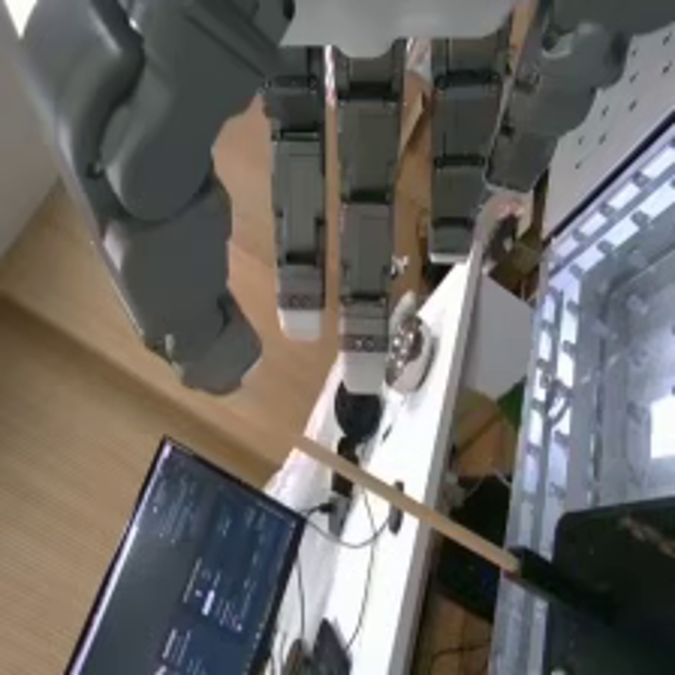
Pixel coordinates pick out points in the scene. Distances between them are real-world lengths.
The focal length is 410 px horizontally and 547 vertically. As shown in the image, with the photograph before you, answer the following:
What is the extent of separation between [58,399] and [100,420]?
25.4cm

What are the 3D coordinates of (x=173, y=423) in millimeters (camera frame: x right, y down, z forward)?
(-1030, 404, 2520)

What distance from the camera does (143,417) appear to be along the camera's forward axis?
2491mm

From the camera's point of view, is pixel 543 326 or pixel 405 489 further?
pixel 405 489

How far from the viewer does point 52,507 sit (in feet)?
7.441

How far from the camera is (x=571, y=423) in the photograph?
24.7 centimetres

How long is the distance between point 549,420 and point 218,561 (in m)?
0.715

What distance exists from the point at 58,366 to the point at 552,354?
2828 mm

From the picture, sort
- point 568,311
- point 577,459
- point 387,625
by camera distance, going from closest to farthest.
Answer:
point 577,459, point 568,311, point 387,625

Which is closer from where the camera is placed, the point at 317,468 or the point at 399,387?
the point at 399,387

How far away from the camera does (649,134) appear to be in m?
0.266

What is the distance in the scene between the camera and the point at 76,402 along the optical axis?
2421 mm

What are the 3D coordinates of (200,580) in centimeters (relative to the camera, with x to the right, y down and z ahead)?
(-27.2, 35.4, 79.0)

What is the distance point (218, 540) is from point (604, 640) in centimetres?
76.0

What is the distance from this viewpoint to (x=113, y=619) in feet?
2.505

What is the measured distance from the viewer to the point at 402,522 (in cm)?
58.6

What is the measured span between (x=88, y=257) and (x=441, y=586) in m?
2.467

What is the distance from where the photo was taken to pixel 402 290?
318.9 cm

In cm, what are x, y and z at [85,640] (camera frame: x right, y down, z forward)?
(-47.2, 42.4, 75.5)

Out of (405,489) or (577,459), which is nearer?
(577,459)

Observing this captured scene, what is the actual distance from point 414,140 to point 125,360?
2.255 meters

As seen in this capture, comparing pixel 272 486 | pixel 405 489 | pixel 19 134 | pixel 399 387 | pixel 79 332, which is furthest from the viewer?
pixel 79 332

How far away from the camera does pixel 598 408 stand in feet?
0.760
